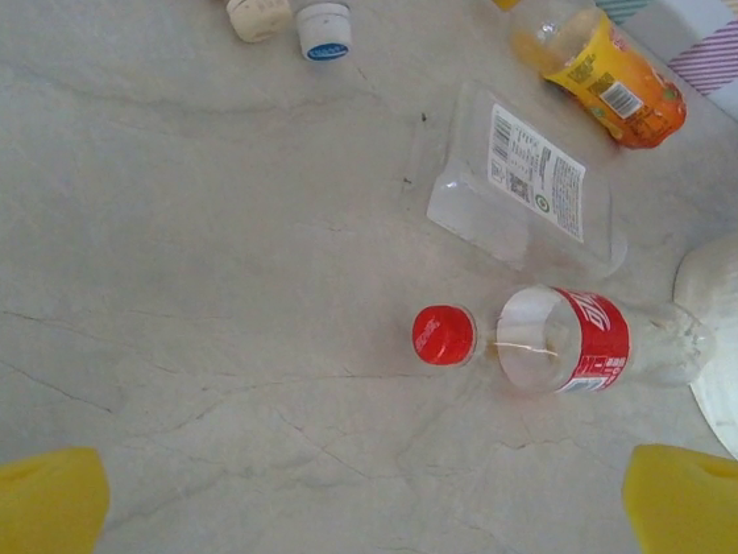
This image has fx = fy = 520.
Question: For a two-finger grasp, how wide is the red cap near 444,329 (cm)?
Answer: 3.1

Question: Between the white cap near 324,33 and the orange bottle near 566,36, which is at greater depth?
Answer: orange bottle

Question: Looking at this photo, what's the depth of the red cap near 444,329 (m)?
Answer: 0.251

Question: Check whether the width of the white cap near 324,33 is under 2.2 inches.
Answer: Yep

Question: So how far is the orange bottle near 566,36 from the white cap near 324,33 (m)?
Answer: 0.222

